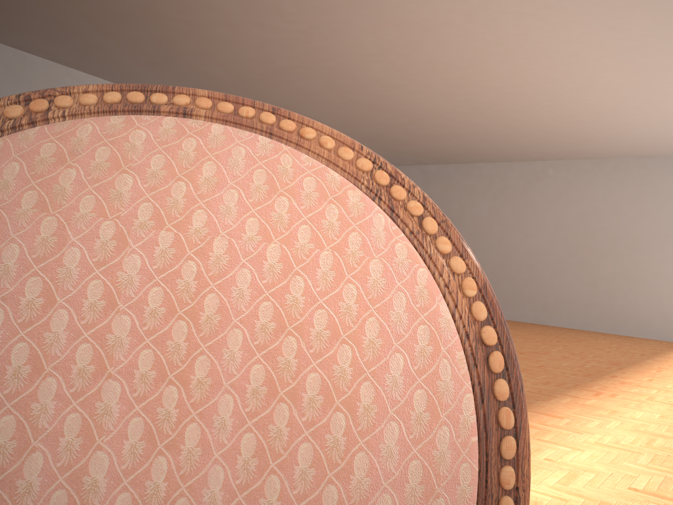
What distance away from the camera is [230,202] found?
29 centimetres

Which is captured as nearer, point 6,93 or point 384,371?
point 384,371

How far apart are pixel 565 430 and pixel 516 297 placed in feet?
37.4

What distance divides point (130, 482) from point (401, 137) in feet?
44.2

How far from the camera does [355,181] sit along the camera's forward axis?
32 cm

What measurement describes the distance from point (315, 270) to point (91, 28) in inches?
378

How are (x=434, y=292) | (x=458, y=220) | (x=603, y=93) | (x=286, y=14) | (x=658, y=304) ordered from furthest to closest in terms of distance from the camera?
(x=458, y=220), (x=658, y=304), (x=603, y=93), (x=286, y=14), (x=434, y=292)

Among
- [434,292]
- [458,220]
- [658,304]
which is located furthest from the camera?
[458,220]

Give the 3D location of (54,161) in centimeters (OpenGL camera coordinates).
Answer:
(-14, 5, -29)

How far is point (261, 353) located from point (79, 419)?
3.4 inches

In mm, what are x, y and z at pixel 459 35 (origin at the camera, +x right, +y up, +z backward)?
(1590, 2894, -7518)

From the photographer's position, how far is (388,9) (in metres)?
6.99

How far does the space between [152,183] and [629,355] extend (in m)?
9.52

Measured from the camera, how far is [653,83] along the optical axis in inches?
337

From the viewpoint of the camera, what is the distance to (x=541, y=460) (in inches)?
113

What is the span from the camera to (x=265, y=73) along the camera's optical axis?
32.1 feet

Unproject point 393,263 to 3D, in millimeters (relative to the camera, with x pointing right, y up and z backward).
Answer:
(29, -2, -296)

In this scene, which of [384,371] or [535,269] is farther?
[535,269]

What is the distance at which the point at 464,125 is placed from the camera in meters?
11.9

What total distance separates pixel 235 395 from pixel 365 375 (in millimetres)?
61

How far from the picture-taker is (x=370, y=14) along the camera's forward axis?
7.16m

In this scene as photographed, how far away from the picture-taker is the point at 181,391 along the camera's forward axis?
10.7 inches

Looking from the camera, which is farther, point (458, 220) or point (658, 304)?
point (458, 220)
